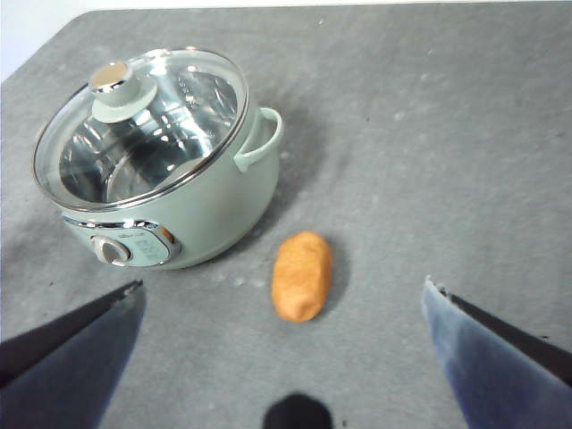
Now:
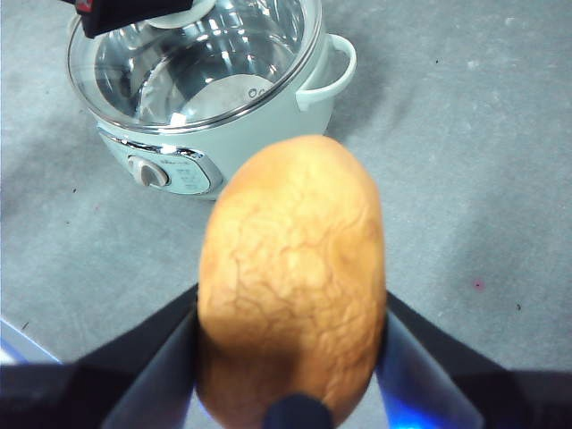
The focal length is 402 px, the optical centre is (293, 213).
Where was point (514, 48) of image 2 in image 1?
[432, 97]
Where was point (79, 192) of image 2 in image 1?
[55, 284]
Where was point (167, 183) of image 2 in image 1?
[129, 258]
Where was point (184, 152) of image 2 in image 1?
[140, 223]
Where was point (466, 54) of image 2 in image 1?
[391, 109]
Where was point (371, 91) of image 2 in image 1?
[314, 152]
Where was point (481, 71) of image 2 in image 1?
[407, 121]
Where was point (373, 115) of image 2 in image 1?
[318, 172]
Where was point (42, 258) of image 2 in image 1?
hidden
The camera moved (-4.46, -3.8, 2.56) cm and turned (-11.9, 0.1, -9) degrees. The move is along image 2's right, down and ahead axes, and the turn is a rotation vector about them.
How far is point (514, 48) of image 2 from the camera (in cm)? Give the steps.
Same point in image 1: (432, 97)
Lens distortion: small
With the camera's turn undone = (432, 97) rotated by (11.9, -0.1, 9) degrees = (467, 26)
Shift in x = 467 - 514 = -47 px
Pixels from centre = 467 - 293 = 174 px
Depth = (focal length * move right - pixels from centre * move ahead) / shift = (402 * (-4.46) - 174 * 2.56) / (-47) = (-1792.92 - 445.44) / (-47) = -2238.36 / (-47) = 47.6 cm
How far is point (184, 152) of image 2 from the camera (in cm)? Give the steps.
Same point in image 1: (140, 223)
Lens distortion: small
With the camera's turn undone = (140, 223) rotated by (11.9, -0.1, 9) degrees = (143, 114)
Shift in x = 143 - 184 = -41 px
Pixels from centre = 143 - 293 = -150 px
Depth = (focal length * move right - pixels from centre * move ahead) / shift = (402 * (-4.46) - (-150) * 2.56) / (-41) = (-1792.92 - (-384)) / (-41) = -1408.92 / (-41) = 34.4 cm
